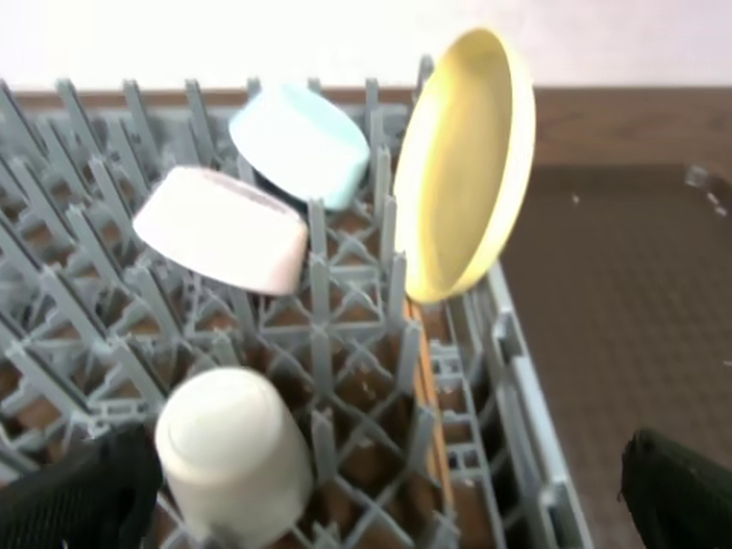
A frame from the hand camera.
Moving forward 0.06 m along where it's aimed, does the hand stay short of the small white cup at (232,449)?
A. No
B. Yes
B.
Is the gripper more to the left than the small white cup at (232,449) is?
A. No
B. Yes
A.
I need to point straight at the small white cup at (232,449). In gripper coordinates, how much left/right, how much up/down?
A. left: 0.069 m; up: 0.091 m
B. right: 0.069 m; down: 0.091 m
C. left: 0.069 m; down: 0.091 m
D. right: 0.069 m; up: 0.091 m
C.
